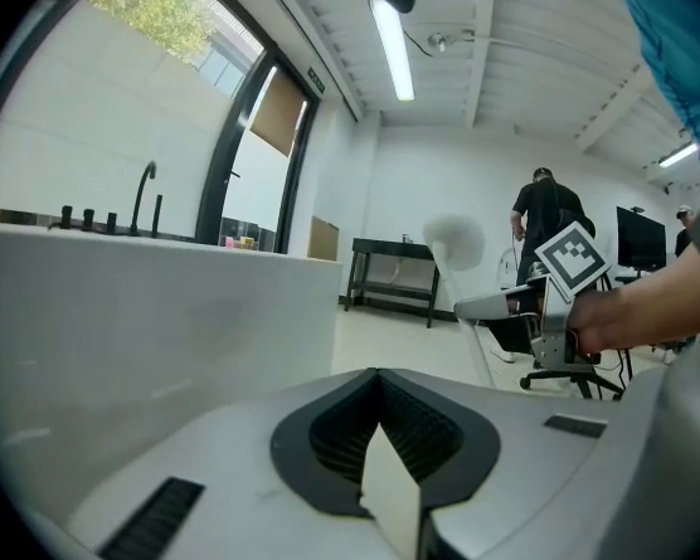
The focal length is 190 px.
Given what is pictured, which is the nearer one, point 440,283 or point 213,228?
point 213,228

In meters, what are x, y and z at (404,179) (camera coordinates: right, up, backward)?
(0.694, 1.321, -2.228)

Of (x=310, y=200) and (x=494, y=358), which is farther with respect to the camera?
(x=310, y=200)

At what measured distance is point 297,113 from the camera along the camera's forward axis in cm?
170.1

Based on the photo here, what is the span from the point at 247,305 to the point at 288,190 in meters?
1.890

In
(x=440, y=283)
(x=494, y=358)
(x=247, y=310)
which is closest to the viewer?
(x=247, y=310)

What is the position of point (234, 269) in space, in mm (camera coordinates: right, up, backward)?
(-241, 20, -372)

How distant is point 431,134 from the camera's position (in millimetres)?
2045

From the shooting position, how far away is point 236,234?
1529mm

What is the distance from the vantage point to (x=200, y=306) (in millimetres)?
310

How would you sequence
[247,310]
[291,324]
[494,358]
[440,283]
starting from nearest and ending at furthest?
[247,310] < [291,324] < [494,358] < [440,283]

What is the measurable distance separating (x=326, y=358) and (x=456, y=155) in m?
2.691

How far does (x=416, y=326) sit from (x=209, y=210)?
209.7cm

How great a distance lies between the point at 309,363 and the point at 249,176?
1.646 m

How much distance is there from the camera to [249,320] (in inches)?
16.70

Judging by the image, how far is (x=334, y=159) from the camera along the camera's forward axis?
2.045m

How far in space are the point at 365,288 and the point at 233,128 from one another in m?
1.923

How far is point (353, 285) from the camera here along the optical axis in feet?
6.941

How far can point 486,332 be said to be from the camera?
1.727 metres

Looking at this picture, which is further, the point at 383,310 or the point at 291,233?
the point at 383,310

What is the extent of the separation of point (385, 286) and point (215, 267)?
1.868 meters

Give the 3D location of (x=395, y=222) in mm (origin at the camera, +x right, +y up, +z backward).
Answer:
(580, 744, -2313)

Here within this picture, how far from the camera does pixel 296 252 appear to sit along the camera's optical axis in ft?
6.605
